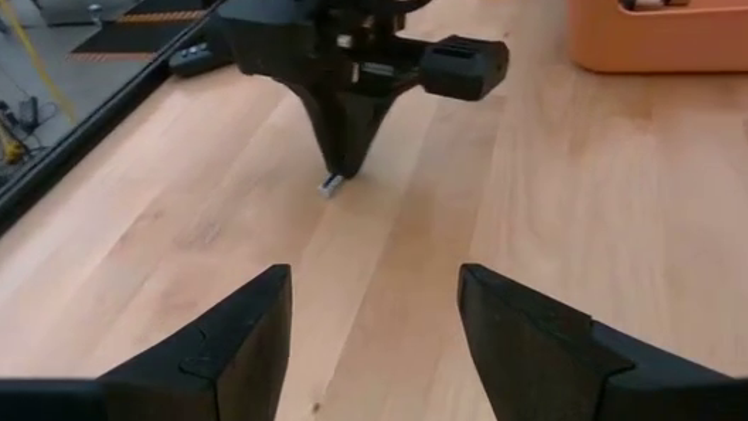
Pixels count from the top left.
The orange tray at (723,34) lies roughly 0.32 m from the fingertips.
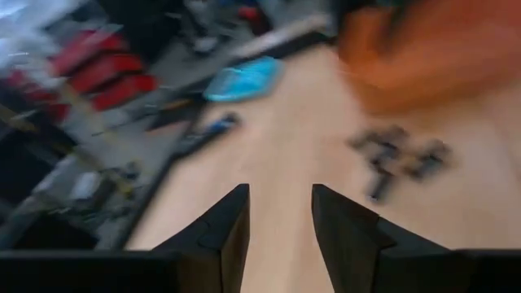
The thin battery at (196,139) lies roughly 0.43 m from the fingertips.
